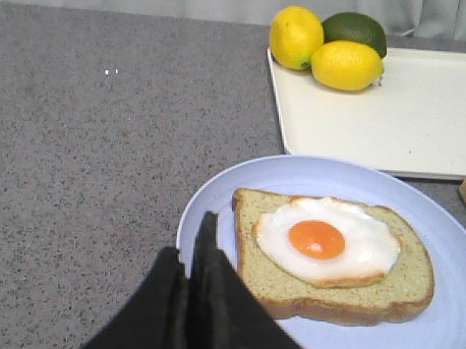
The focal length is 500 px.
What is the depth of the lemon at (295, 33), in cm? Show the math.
Real span ≈ 7.2 cm
Opposite edges: (278, 63), (310, 10)
Span in the image = √((310 − 278)² + (63 − 10)²) = 62 px
Depth = focal length × real span ÷ span in the image = 500 × 7.2 ÷ 62 = 58.1 cm
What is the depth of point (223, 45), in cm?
67.8
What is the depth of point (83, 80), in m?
0.581
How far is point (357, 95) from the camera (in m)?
0.592
